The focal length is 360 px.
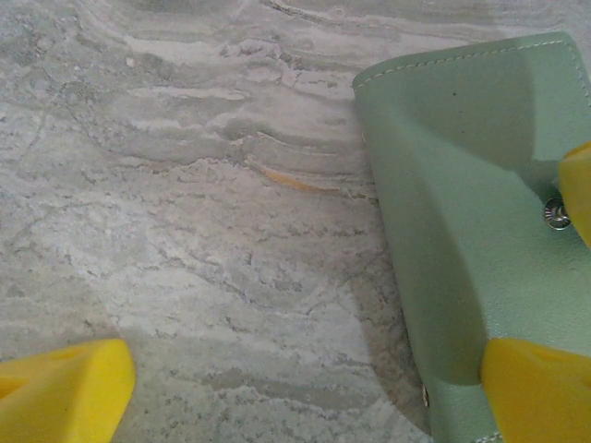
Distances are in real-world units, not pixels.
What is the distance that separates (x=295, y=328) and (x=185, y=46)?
0.09 metres

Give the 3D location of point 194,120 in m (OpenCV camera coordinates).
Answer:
(-0.031, -0.030, 0.106)

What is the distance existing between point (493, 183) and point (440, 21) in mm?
61

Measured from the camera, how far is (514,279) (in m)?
0.10

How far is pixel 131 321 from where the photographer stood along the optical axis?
0.10 meters

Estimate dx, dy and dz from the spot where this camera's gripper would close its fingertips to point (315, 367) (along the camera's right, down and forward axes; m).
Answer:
(0.003, 0.005, 0.006)

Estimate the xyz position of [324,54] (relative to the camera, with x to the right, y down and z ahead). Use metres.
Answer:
(0.008, -0.053, 0.114)

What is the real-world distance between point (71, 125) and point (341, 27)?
87 mm

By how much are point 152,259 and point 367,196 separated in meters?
0.06

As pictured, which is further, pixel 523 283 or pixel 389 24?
pixel 389 24

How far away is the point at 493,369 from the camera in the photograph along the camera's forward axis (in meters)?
0.09

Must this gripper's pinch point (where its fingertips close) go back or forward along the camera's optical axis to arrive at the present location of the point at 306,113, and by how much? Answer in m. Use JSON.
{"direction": "forward", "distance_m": 0.017}

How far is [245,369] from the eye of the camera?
0.10 meters

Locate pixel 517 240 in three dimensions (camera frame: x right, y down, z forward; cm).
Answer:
(5.8, 0.5, 9.7)

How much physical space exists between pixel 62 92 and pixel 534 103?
0.14m

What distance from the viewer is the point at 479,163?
100mm

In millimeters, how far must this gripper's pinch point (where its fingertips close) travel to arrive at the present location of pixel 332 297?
18

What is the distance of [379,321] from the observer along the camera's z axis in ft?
0.34

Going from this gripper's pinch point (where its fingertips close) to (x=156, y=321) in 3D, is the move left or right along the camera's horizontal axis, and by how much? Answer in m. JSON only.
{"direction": "left", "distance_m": 0.039}

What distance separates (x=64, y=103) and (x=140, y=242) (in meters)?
0.05

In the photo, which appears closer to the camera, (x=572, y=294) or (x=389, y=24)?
(x=572, y=294)

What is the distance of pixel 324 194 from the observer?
10.7 cm

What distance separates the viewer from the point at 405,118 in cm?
10.1

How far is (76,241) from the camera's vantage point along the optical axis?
0.317 ft
